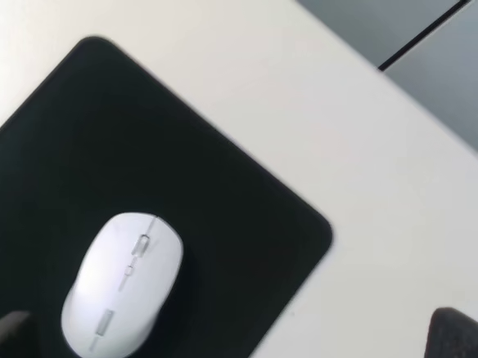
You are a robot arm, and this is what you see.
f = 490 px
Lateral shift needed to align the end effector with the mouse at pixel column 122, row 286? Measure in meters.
left: 0.062
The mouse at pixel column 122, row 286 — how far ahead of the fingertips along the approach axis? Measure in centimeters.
16.8
